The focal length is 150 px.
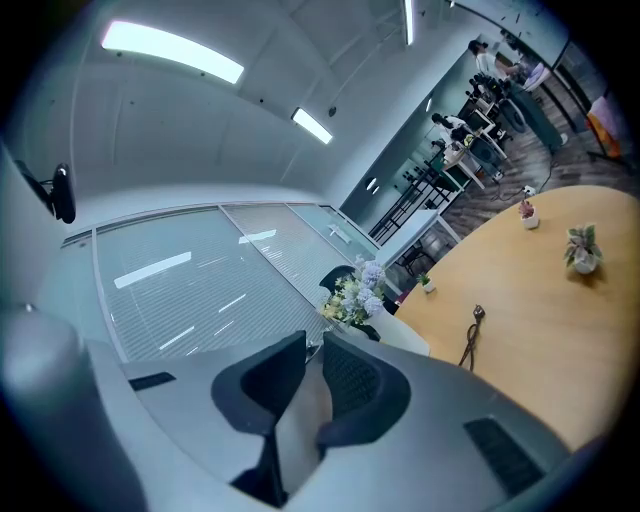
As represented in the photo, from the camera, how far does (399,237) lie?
1.864 metres

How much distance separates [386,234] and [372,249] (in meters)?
2.182

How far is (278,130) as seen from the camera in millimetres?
2191

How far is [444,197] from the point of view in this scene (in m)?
2.738

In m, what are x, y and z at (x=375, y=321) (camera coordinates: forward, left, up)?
(0.383, -0.155, -0.182)

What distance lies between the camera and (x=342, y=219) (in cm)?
333.6

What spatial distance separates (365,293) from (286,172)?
2976 mm

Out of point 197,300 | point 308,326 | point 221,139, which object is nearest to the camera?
point 197,300

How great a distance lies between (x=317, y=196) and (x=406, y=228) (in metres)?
2.251

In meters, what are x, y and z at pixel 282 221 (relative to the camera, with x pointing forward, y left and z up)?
(1.765, 0.441, 0.410)

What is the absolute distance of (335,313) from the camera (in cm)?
39.2

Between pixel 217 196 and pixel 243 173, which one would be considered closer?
pixel 217 196

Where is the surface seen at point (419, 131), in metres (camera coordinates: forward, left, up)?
(2.764, -2.543, 3.150)

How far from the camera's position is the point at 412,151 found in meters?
3.066

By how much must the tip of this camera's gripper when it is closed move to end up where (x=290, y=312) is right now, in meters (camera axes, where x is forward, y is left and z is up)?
(0.871, 0.187, -0.333)

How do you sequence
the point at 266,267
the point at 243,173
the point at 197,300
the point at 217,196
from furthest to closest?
1. the point at 243,173
2. the point at 217,196
3. the point at 266,267
4. the point at 197,300

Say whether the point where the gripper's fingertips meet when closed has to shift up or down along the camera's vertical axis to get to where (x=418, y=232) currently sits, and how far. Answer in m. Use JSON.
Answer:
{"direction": "up", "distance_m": 0.287}

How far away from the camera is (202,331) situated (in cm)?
59.2

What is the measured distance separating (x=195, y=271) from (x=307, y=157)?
3461 millimetres

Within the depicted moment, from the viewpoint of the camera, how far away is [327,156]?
320.3 centimetres

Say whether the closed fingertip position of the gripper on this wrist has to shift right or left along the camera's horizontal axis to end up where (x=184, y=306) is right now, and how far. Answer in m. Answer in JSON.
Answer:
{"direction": "left", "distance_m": 0.693}

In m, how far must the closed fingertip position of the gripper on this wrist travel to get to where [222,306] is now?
0.868

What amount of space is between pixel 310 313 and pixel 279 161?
305.2cm

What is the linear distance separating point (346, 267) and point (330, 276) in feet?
0.397

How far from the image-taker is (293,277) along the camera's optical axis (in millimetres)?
1215

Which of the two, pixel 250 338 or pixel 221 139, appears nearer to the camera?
pixel 250 338

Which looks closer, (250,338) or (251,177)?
(250,338)
